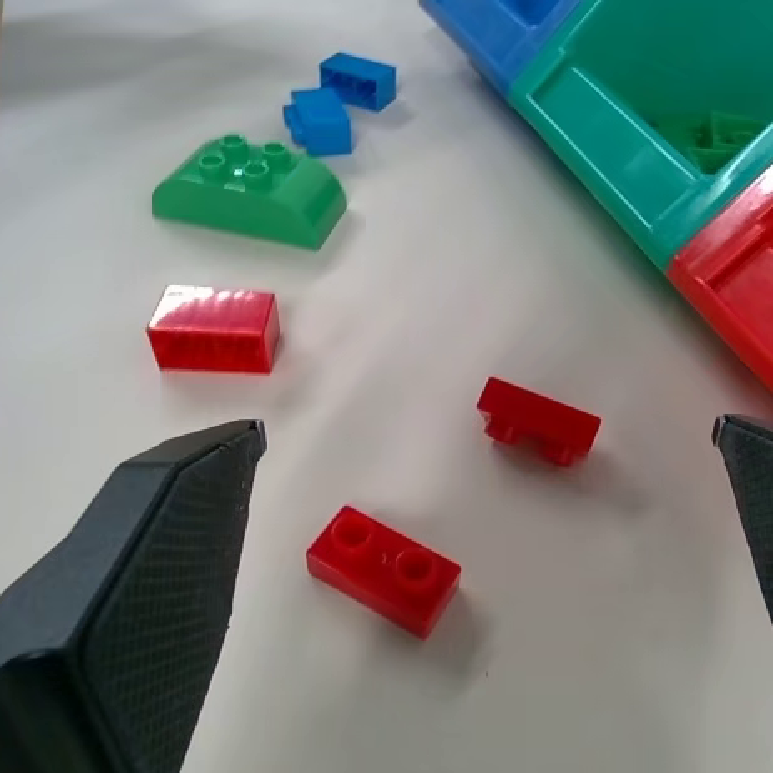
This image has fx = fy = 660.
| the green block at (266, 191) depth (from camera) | 0.22 metres |
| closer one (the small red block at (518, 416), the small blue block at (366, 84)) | the small red block |
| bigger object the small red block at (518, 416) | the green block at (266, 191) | the green block |
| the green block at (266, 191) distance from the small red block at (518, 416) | 0.12 metres |
